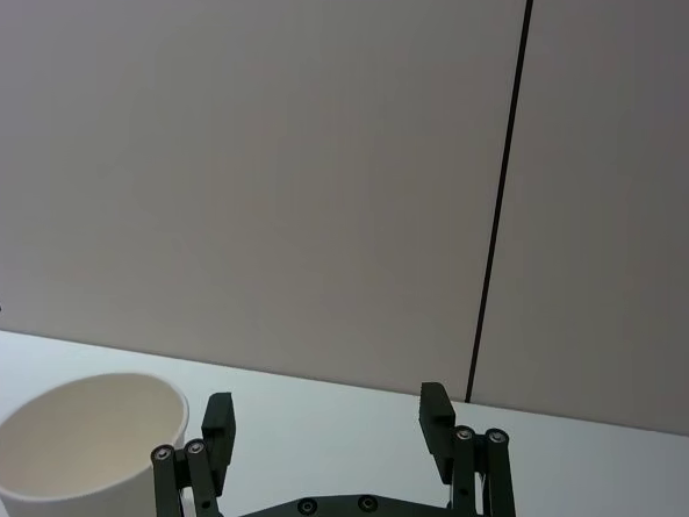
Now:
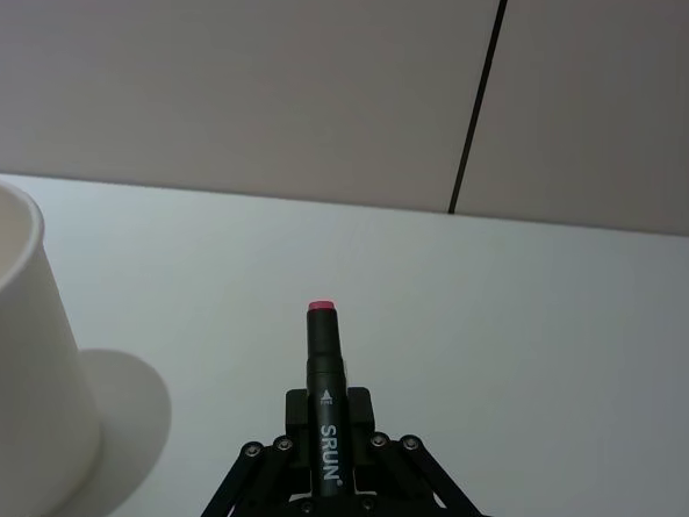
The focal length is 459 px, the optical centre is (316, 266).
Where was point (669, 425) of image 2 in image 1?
out of view
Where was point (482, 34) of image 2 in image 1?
[479, 275]
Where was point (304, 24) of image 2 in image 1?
[351, 263]
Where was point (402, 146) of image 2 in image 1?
[424, 349]
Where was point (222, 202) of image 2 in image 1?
[280, 384]
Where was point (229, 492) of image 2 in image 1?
on the gripper
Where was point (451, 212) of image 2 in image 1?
[467, 401]
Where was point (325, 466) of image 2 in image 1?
out of view
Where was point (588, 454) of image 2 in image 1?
out of view
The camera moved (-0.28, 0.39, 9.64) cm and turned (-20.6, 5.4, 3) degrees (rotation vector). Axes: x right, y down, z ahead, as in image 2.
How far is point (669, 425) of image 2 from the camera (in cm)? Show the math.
Match in image 1: out of view, so can't triangulate
Estimated depth ≈ 23.1 cm
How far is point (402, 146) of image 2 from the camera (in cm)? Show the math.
Match in image 1: (424, 349)
Lens distortion: small
Corrected for the turn = (424, 349) rotated by (20.6, -5.4, -3) degrees = (379, 178)
Parallax in y = 178 - 146 = 32 px
Pixels from centre = 178 - 266 = -88 px
Depth = (focal length · move down - pixels from centre · move ahead) / parallax = (459 · 0.39 - (-88) · 9.64) / 32 = (179.01 - (-848.32)) / 32 = 1027.33 / 32 = 32.1 cm
